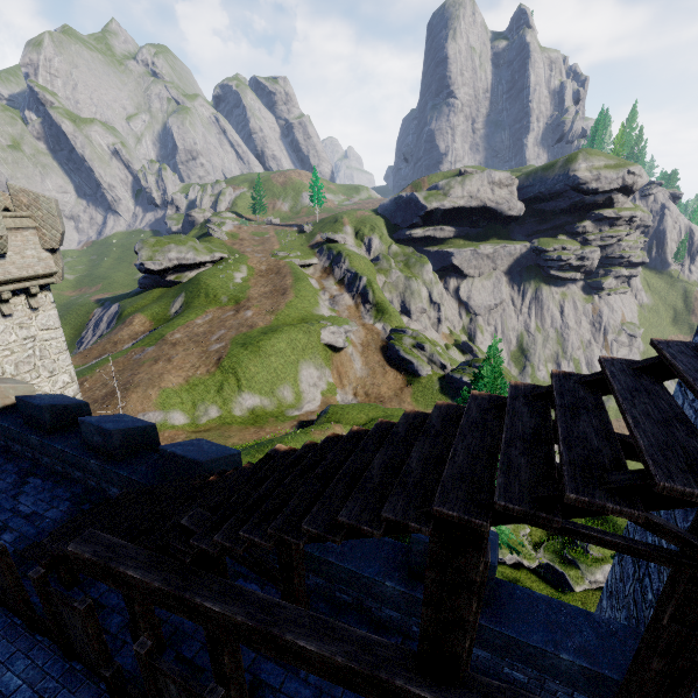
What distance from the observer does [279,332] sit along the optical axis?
132ft

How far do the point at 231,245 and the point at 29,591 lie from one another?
65435 mm

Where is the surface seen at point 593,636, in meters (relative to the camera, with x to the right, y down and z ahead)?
(3.72, 4.38, 5.65)

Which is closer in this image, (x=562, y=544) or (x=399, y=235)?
(x=562, y=544)

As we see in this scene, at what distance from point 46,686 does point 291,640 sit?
15.2 feet

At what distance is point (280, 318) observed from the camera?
44.9 m

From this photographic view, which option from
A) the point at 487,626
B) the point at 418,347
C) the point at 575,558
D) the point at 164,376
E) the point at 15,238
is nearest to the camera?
the point at 487,626

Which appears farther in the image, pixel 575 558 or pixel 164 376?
pixel 164 376

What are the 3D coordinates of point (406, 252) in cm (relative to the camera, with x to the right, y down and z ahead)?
(1067, -1814, 7048)

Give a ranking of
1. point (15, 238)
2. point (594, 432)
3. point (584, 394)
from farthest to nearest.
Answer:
point (15, 238) > point (584, 394) > point (594, 432)

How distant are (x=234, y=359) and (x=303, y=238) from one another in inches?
1698

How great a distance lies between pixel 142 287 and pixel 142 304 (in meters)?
9.27

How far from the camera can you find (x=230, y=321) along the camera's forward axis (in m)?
44.5

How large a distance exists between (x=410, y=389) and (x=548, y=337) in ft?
144

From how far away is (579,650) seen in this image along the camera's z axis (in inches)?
215

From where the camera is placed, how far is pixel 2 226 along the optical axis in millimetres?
12301

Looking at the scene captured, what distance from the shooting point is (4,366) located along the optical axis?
13517 millimetres

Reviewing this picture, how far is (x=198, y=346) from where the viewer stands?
40.0 m

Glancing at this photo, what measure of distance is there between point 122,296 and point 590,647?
73.2 m

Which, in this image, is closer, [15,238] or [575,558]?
[15,238]

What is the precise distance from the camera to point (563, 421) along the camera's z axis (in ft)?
8.61

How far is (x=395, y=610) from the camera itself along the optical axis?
655cm

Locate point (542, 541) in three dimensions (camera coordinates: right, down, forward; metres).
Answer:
(10.98, 10.92, 21.13)
